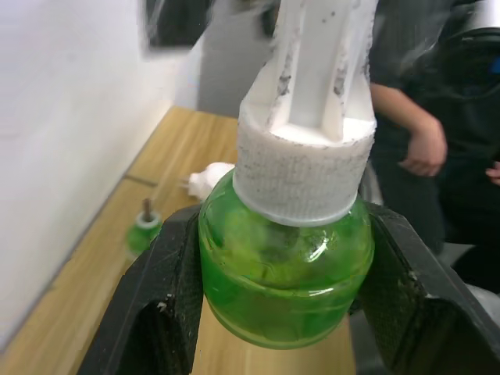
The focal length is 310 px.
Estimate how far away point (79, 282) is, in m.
0.313
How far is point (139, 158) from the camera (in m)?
0.464
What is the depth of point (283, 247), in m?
0.063
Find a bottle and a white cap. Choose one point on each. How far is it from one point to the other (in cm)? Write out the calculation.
Bottle: at (285, 230), depth ≈ 6.2 cm
White cap: at (306, 136), depth ≈ 5.4 cm
Difference in the image plane ≈ 1.8 cm
Depth difference = 6.2 − 5.4 = 0.8 cm
Total distance = √(difference in the image plane² + depth difference²) = √(1.8² + 0.8²) = 2.0 cm
